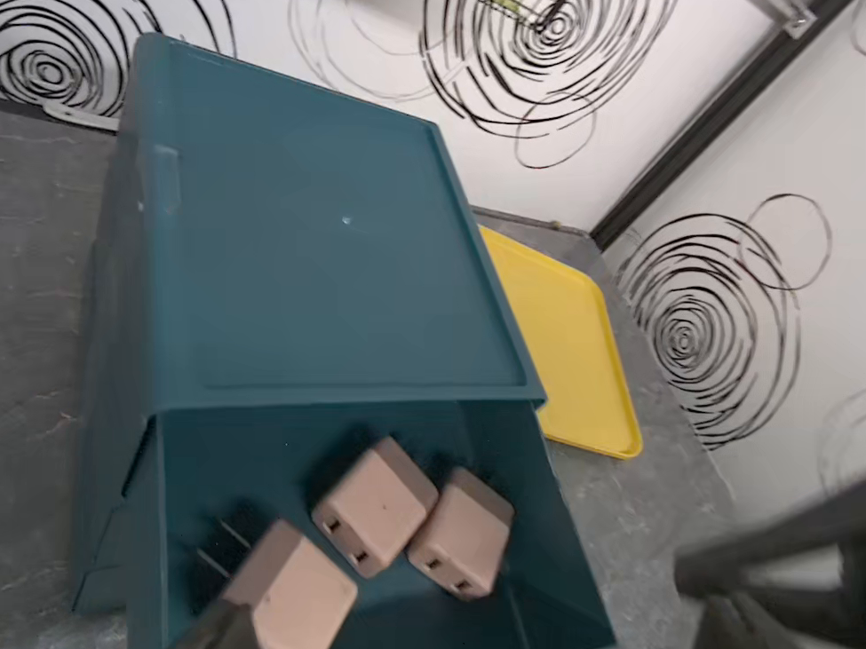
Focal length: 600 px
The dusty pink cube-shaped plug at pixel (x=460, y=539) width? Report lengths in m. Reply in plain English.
A grasp on the dusty pink cube-shaped plug at pixel (x=460, y=539) requires a jaw opening of about 0.042 meters.

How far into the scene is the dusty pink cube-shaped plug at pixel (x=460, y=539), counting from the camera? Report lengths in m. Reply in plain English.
Looking through the camera, the dusty pink cube-shaped plug at pixel (x=460, y=539) is about 0.288 meters away.

